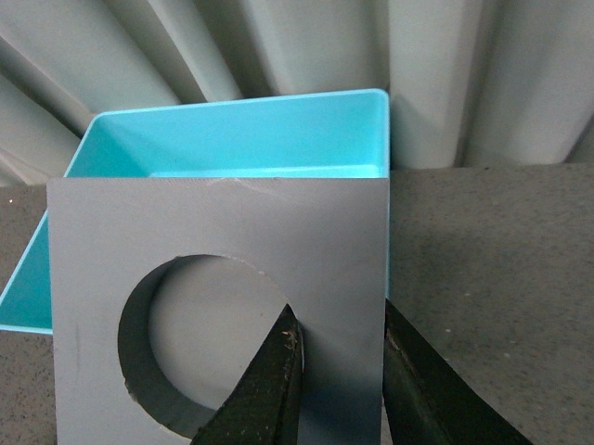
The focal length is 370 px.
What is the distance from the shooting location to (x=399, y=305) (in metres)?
0.337

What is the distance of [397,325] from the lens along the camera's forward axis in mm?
85

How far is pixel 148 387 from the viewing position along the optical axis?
0.101 metres

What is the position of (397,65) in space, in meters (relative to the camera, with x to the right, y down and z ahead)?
(0.086, -0.139, 0.315)

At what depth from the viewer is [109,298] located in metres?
0.096

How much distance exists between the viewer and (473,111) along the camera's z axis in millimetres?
371

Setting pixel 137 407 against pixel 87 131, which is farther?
pixel 87 131

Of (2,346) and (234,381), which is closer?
(234,381)

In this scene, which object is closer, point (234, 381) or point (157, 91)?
point (234, 381)

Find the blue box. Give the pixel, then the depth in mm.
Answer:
(233, 139), 413 mm

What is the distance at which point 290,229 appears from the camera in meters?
0.086

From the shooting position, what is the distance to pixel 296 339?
0.081 m

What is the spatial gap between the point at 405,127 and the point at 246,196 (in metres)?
0.317

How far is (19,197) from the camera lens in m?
0.532

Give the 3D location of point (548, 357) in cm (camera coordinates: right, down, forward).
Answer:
(20.0, 10.4, 29.1)

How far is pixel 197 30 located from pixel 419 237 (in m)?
0.279

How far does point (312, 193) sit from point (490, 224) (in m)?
0.328

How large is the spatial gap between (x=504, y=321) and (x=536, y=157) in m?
0.178
